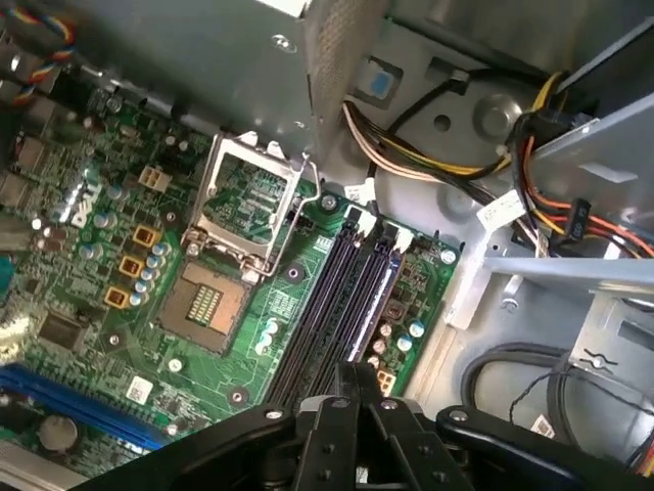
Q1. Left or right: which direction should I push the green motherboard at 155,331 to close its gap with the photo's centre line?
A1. Right.

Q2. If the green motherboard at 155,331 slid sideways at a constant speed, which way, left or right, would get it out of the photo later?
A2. Right.

